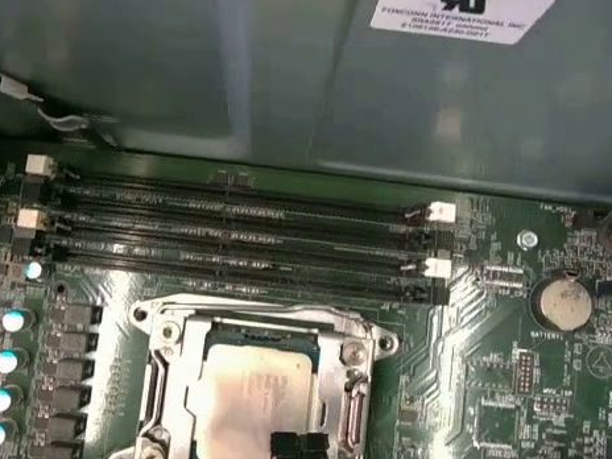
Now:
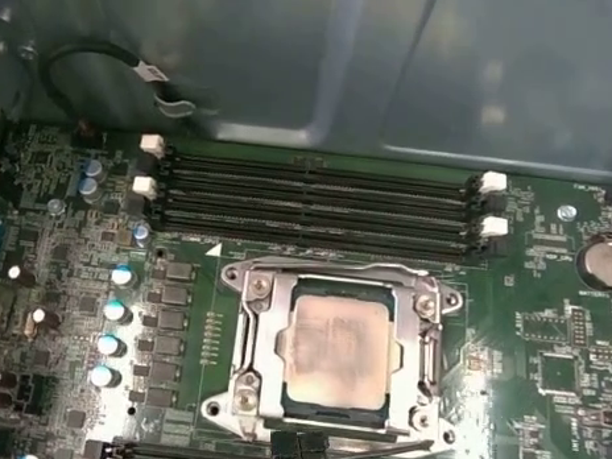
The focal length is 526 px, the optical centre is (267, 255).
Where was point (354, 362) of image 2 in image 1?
[270, 418]
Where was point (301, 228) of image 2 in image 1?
[220, 260]
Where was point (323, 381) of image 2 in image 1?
[235, 440]
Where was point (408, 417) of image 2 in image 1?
out of view
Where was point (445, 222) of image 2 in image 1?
[384, 254]
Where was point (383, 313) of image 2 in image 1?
[305, 364]
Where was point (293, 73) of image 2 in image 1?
[192, 96]
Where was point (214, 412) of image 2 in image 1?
out of view
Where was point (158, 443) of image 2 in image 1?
out of view
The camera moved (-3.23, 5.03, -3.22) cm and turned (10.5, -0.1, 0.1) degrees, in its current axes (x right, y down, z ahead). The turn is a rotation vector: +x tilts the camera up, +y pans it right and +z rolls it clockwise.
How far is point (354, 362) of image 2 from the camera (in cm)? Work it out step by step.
In image 1: (270, 418)
Lens distortion: small
Without the rotation = (270, 418) rotated by (-10.5, 0.1, -0.1) degrees = (272, 531)
Disparity in y = 531 - 362 = 169 px
Pixels from centre = 531 - 255 = 276 px
Depth = (focal length * move down - pixels from centre * move ahead) / disparity = (526 * 5.03 - 276 * (-3.22)) / 169 = (2645.78 - (-888.72)) / 169 = 3534.5 / 169 = 20.9 cm
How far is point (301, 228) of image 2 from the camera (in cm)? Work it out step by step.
In image 1: (220, 260)
Lens distortion: small
Without the rotation = (220, 260) rotated by (-10.5, 0.1, -0.1) degrees = (220, 358)
Disparity in y = 358 - 228 = 130 px
Pixels from centre = 358 - 255 = 103 px
Depth = (focal length * move down - pixels from centre * move ahead) / disparity = (526 * 5.03 - 103 * (-3.22)) / 130 = (2645.78 - (-331.66)) / 130 = 2977.44 / 130 = 22.9 cm
